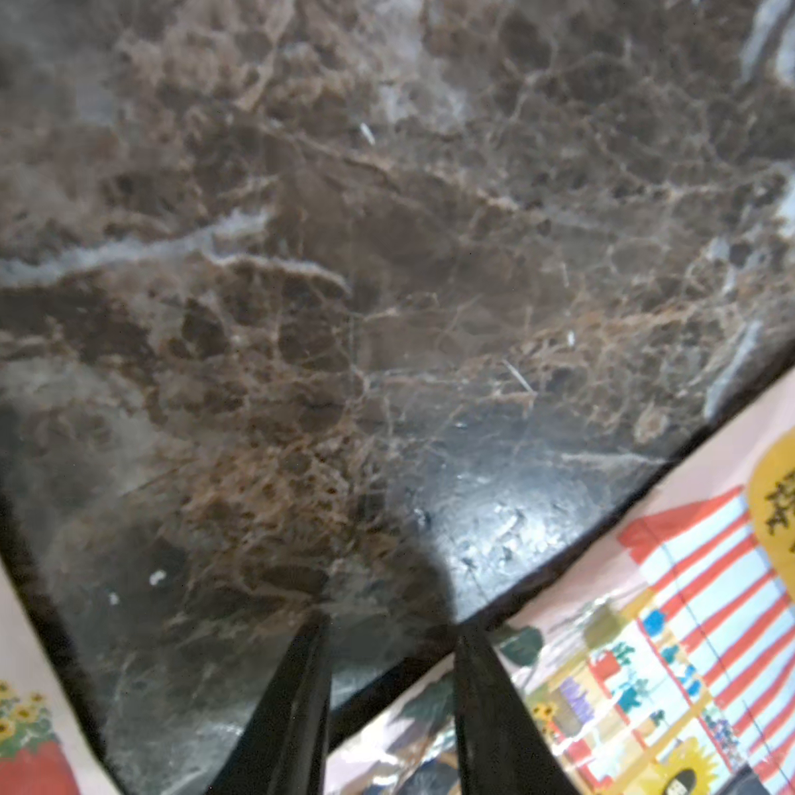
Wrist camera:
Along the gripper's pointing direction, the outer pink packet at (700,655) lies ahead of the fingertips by 0.9 centimetres.
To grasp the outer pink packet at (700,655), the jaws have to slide right.
